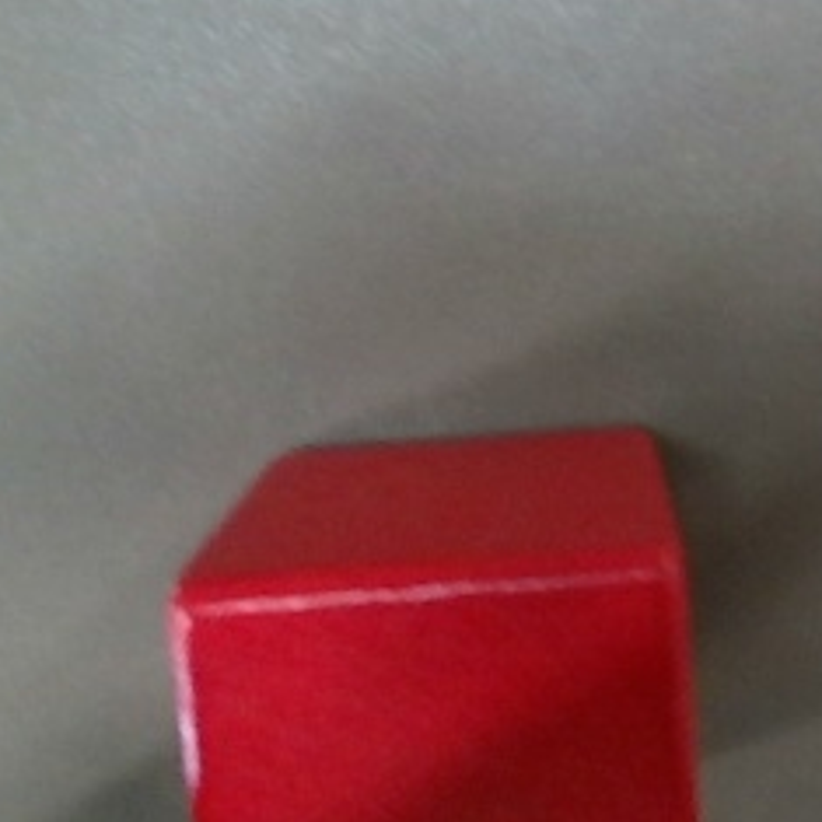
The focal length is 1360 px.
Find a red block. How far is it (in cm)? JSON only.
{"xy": [428, 634], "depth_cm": 12.5}
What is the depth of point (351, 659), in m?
0.125
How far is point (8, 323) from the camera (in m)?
0.168
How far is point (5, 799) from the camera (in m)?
0.180
